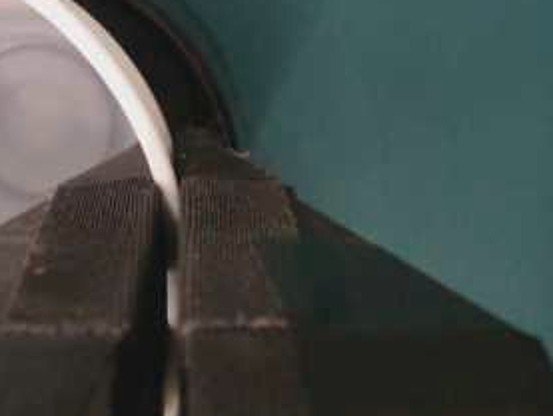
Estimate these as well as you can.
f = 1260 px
The spot at pixel 504,223 — depth, in centimetres? Roughly is fine.
around 25 cm
Range to the spot at pixel 272,47, in centimetres? Roughly is fine.
around 24 cm
Is the spot at pixel 346,49 out past 10 cm from the camera? Reply YES or NO.
YES
Could you estimate how far the spot at pixel 436,191 is from the camera, in centimetres? Roughly is fine.
around 25 cm
